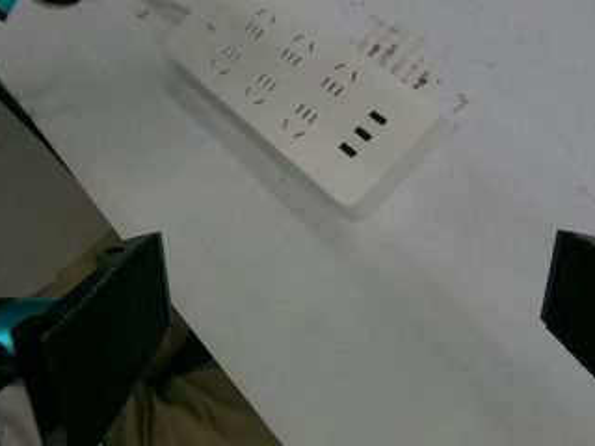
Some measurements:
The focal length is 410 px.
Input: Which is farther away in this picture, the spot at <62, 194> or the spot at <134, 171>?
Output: the spot at <62, 194>
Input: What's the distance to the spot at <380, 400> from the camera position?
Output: 9.3 inches
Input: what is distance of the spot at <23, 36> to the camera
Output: 16.8 inches
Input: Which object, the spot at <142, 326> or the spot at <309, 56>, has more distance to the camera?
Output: the spot at <309, 56>
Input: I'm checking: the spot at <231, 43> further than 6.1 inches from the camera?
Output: yes
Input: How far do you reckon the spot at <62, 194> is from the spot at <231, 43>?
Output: 49.2 inches
